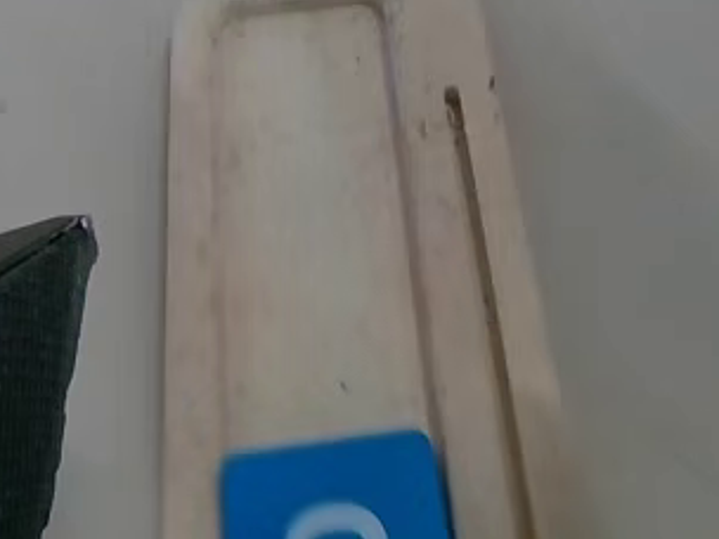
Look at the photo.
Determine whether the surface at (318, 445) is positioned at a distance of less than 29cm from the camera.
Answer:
yes
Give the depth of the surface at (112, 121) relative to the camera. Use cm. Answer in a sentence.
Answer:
It's about 17.2cm away.
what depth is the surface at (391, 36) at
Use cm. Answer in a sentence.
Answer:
I'd say 17.8cm.
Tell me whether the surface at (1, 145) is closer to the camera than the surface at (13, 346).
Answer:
no
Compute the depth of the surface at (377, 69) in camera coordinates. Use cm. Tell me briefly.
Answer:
Around 17.4cm.
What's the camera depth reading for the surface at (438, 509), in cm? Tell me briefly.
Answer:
Estimated at 13.0cm.
